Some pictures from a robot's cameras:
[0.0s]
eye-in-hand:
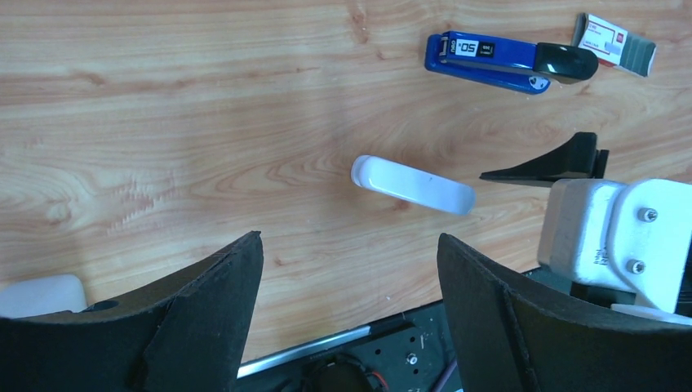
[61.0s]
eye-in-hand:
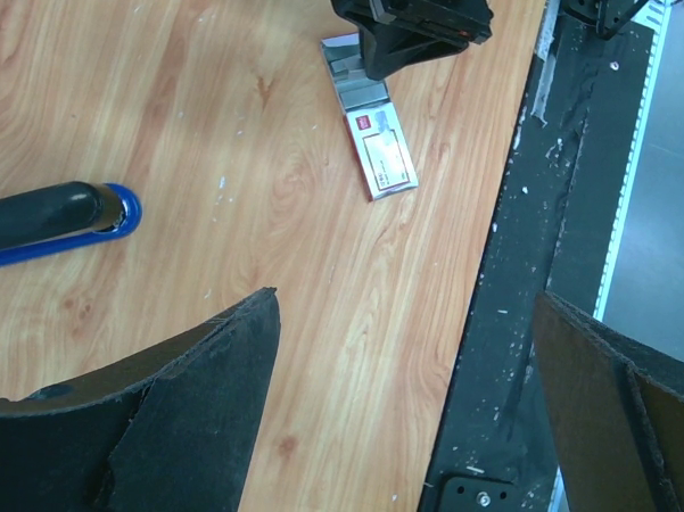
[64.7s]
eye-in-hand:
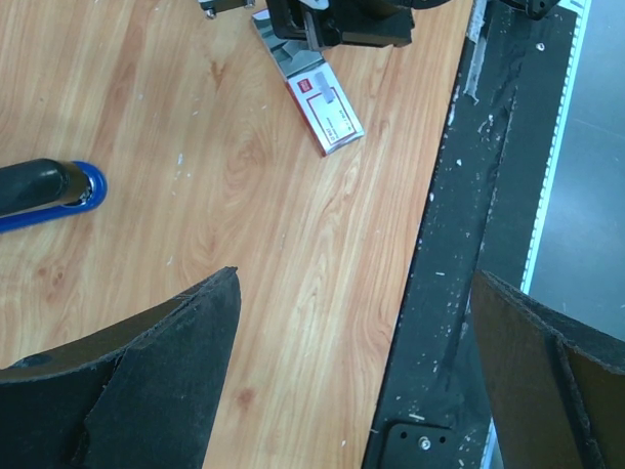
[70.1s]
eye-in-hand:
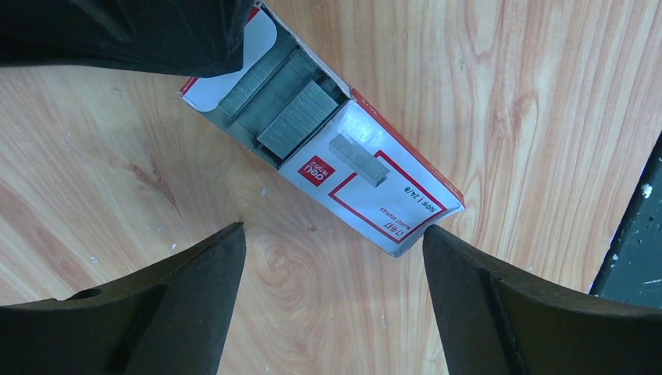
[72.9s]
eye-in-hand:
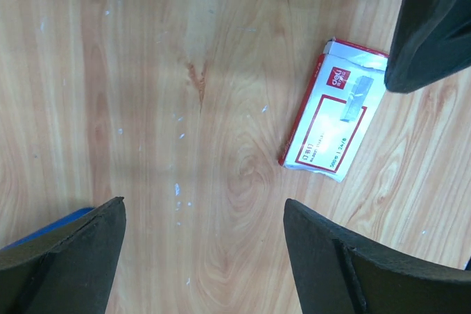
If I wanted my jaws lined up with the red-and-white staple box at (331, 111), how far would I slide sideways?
right 0.072 m
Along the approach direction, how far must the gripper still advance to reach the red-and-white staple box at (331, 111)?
0.052 m
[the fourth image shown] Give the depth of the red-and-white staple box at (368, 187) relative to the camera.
0.126 m
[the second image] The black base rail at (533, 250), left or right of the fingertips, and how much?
right 0.108 m
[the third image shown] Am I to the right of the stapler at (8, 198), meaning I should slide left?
yes
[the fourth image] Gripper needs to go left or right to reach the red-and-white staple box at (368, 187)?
right
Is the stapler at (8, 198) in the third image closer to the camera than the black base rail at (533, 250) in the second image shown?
yes
